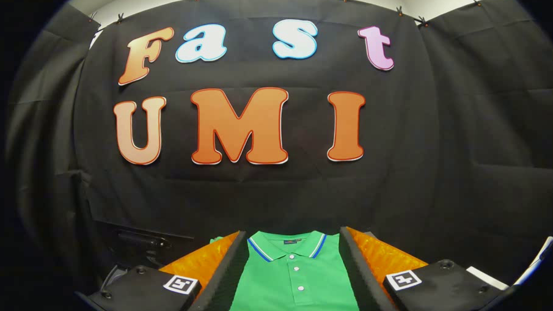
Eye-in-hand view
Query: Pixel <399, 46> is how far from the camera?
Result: 769 mm
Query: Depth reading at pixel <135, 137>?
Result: 739 mm
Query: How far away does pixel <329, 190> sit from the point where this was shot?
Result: 820 mm
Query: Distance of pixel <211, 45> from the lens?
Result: 724 mm
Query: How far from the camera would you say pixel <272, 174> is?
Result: 799 mm
